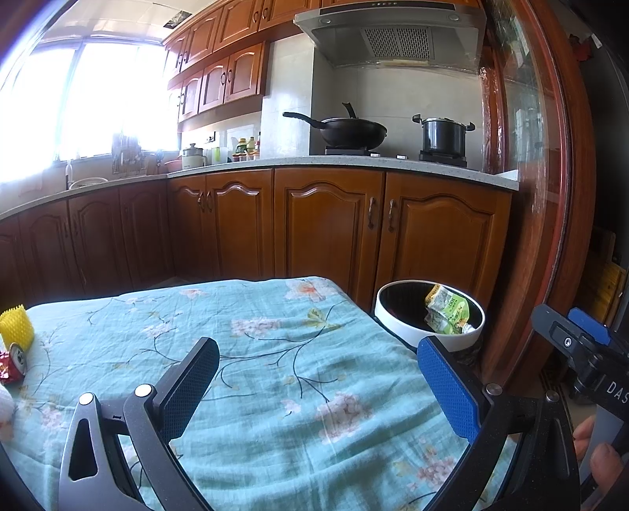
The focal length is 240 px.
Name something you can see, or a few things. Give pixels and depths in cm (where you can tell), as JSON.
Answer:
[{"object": "floral cloth", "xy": [275, 354], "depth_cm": 31.0}, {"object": "crushed red can", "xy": [16, 364]}, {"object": "yellow ribbed foam sleeve", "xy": [17, 328]}]

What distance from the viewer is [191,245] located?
1283 mm

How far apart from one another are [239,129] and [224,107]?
10.21 inches

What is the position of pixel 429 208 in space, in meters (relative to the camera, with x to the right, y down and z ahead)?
(0.398, -0.202, 0.804)

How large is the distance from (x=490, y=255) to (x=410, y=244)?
323mm

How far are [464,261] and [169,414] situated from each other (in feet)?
3.171

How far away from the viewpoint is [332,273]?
1038 millimetres

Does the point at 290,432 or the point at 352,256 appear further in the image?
the point at 352,256

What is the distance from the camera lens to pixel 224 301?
42.6 cm

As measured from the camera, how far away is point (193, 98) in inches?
52.75

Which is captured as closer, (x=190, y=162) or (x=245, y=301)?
(x=245, y=301)

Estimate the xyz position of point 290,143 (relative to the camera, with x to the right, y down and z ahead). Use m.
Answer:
(-0.131, -0.617, 1.150)

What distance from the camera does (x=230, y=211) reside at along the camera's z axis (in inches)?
44.74

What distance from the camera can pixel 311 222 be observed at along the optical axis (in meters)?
1.001

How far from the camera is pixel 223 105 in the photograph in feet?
4.137

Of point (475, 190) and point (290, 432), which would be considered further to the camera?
point (475, 190)

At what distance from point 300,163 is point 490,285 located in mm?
888

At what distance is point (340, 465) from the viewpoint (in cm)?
15.8
